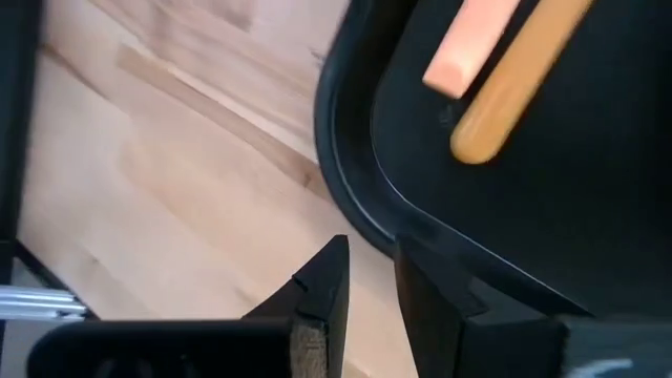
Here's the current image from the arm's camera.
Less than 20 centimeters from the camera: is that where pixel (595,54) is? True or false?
True
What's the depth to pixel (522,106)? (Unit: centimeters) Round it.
14 centimeters
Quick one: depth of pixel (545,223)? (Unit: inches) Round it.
6 inches
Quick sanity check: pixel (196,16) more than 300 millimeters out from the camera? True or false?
False
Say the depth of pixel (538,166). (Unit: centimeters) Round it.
15 centimeters
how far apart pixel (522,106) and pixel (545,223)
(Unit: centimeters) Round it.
5 centimeters
